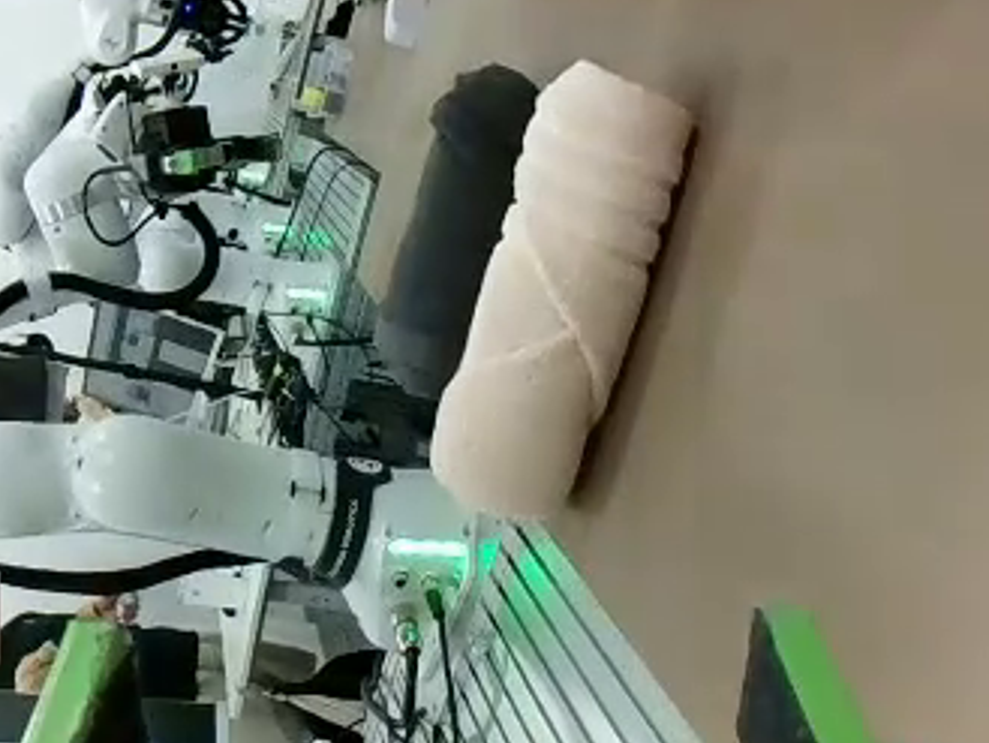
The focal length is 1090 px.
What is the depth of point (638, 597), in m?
0.471
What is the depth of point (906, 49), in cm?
36.6
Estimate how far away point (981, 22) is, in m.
0.326
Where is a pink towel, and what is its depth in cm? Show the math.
Position in the image: (572, 284)
Edges: (491, 516), (627, 79)
Apparent span = √((627 − 491)² + (516 − 79)²) = 458 px
Physical span ≈ 21.7 cm
Depth = focal length × physical span ÷ apparent span = 1090 × 21.7 ÷ 458 = 51.6 cm
